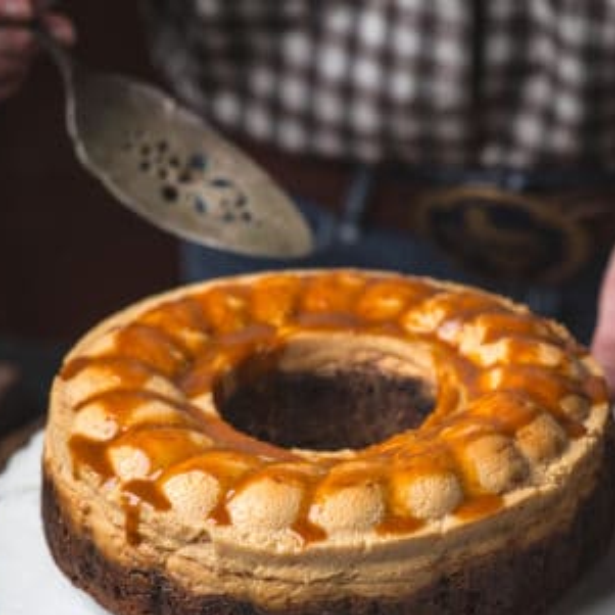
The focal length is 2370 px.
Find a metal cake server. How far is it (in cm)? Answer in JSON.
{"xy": [174, 164], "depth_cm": 113.2}
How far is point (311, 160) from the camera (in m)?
1.356
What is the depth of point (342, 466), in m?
0.948
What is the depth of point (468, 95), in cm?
130.0
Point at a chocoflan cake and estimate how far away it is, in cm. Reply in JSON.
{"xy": [329, 466], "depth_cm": 95.2}
